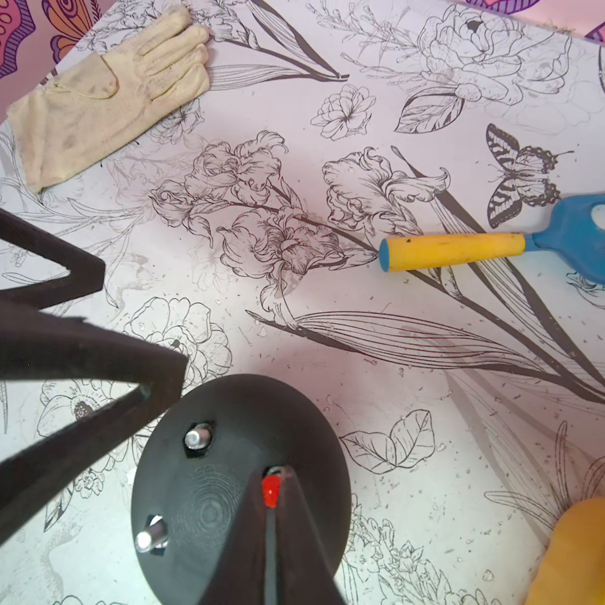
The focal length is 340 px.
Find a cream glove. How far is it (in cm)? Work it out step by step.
Location: (80, 116)
Endpoints: (20, 152), (206, 40)
Apparent size = √((206 − 20)² + (152 − 40)²) = 217 px
True size ≈ 23.8 cm
Distance = focal length × true size / apparent size = 340 × 23.8 / 217 = 37.3 cm
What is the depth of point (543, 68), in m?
0.315
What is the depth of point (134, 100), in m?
0.376
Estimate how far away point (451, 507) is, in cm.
22.5
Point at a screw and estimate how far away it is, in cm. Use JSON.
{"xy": [197, 437], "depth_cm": 14.8}
